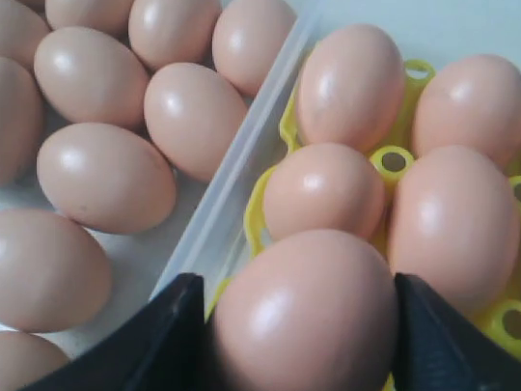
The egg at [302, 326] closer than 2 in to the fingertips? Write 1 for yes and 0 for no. 1
